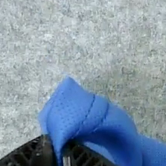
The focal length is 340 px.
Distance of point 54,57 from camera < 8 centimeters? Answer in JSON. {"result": false}
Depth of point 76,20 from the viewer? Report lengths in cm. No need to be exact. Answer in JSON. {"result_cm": 20}
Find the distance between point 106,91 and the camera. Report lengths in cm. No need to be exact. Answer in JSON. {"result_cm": 19}
